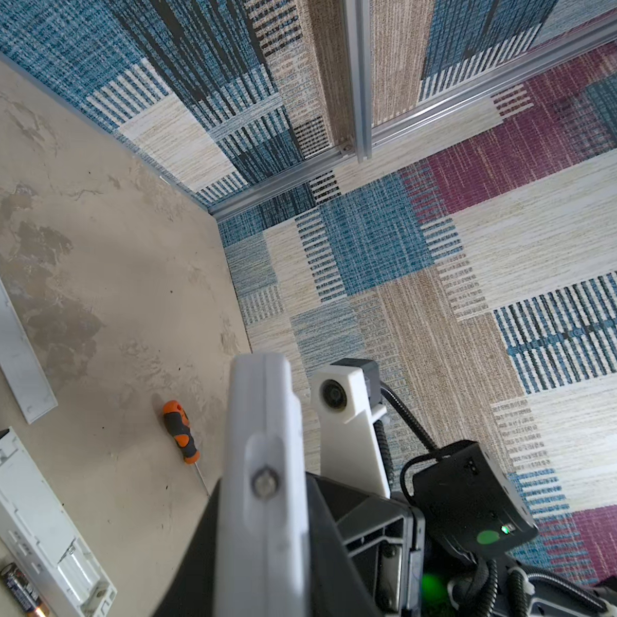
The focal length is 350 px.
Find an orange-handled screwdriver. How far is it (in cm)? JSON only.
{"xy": [173, 414], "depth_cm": 41.5}
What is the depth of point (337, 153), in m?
0.803
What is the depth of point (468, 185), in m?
0.725
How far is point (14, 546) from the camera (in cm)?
22.7
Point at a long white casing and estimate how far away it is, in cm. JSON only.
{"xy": [262, 528], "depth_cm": 5.8}
